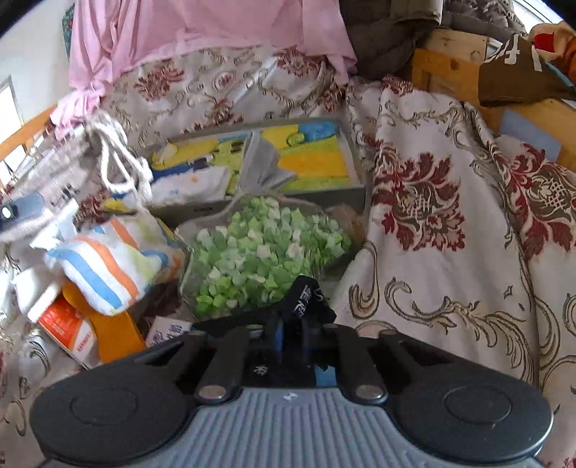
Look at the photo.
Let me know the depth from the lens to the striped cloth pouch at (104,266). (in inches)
About 6.6 in
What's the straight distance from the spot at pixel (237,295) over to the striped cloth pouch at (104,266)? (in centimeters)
About 11.0 cm
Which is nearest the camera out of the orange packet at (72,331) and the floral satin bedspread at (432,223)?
The orange packet
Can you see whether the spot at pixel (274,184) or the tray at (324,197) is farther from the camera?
The spot at pixel (274,184)
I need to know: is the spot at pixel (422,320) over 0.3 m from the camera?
No
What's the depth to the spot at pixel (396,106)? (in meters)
About 0.383 m
